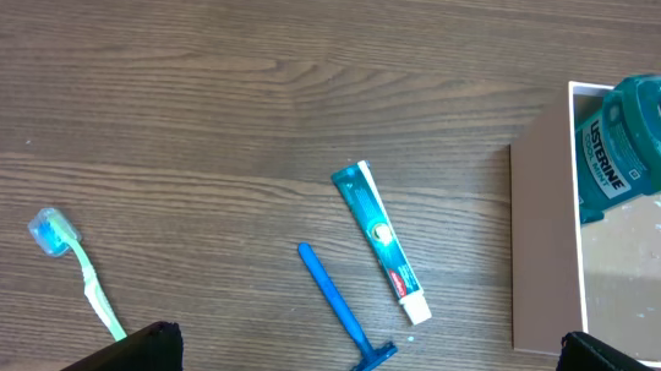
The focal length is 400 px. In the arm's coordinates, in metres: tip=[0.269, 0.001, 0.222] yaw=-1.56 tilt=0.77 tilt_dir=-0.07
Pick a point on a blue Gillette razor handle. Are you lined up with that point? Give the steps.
Blue Gillette razor handle: pixel (373, 356)
Spot straight below the gripper: (343, 337)
Offset right in the image ≈ 0.023 m
Offset up in the image ≈ -0.014 m
Image right, in the arm's axes = (cos(yaw), sin(yaw)) = (cos(-1.56), sin(-1.56)) = (0.011, -1.000)
Image up, in the arm's axes = (-sin(yaw), cos(yaw)) = (1.000, 0.011)
Move = offset right × image right + offset up × image up = 0.023 × (0.011, -1.000) + (-0.014) × (1.000, 0.011) = (-0.014, -0.023) m
Goal = tip + move = (0.269, 0.001) + (-0.014, -0.023) = (0.255, -0.022) m
Length of the move = √((-0.014)² + (-0.023)²) = 0.027 m
Lined up (within 0.02 m)? 0.027 ≥ 0.02, so no
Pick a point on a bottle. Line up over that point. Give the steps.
Bottle: pixel (640, 143)
Spot straight below the gripper: (343, 337)
Offset right in the image ≈ 0.172 m
Offset up in the image ≈ 0.111 m
Image right, in the arm's axes = (cos(yaw), sin(yaw)) = (cos(-1.56), sin(-1.56)) = (0.011, -1.000)
Image up, in the arm's axes = (-sin(yaw), cos(yaw)) = (1.000, 0.011)
Move = offset right × image right + offset up × image up = 0.172 × (0.011, -1.000) + 0.111 × (1.000, 0.011) = (0.113, -0.171) m
Goal = tip + move = (0.269, 0.001) + (0.113, -0.171) = (0.382, -0.170) m
Length of the move = √(0.113² + (-0.171)²) = 0.205 m
Lined up already (within 0.02 m)? 0.205 ≥ 0.02, so no
